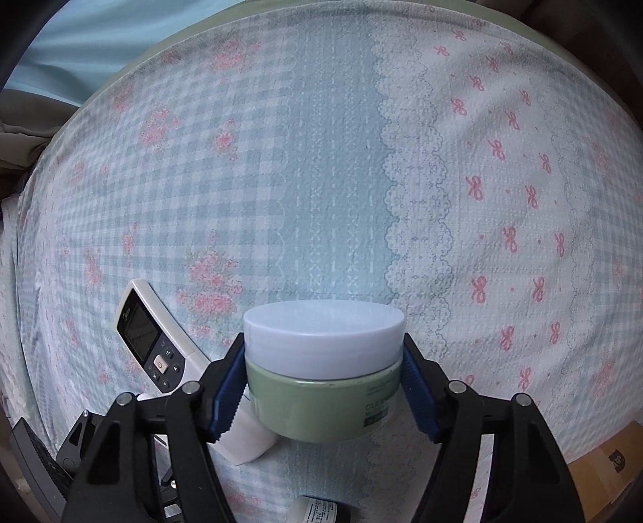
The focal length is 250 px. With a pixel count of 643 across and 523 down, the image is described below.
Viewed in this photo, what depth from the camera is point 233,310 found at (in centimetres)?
14.6

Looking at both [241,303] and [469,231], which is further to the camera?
[241,303]

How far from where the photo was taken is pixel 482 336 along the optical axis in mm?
122

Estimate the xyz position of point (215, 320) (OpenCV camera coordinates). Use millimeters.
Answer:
(-70, 30, 149)

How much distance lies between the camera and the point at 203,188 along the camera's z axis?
0.486 ft

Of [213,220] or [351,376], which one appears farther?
[213,220]

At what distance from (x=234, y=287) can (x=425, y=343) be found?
0.391ft

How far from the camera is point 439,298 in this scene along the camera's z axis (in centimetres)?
12.7

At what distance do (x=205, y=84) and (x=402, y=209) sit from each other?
7.59 inches

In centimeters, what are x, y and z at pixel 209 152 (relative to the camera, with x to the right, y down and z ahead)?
(-8.0, -8.7, 14.7)

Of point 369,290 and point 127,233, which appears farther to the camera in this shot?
point 127,233

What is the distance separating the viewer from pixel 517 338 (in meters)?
0.117

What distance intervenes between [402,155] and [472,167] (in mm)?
46

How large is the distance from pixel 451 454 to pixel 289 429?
56 millimetres

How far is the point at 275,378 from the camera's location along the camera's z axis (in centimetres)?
7.6

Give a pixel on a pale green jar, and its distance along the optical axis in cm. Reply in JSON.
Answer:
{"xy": [322, 394], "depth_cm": 7.2}

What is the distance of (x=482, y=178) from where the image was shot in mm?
119

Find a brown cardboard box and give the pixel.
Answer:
(603,463)

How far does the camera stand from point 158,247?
0.509 ft
